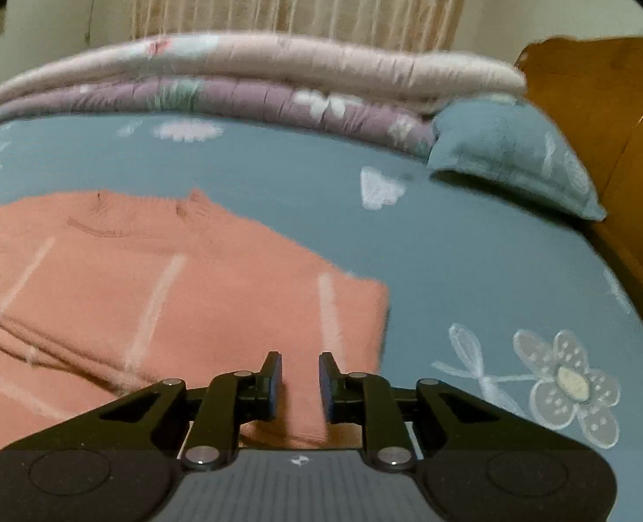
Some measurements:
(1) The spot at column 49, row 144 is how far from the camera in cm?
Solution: 45.5 centimeters
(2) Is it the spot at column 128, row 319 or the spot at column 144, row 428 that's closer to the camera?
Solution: The spot at column 144, row 428
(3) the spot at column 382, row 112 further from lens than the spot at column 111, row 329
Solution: Yes
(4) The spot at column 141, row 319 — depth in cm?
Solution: 17.0 centimeters
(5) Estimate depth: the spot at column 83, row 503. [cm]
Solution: 2.9 centimeters
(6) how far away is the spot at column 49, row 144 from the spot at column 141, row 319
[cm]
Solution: 59.6 centimeters
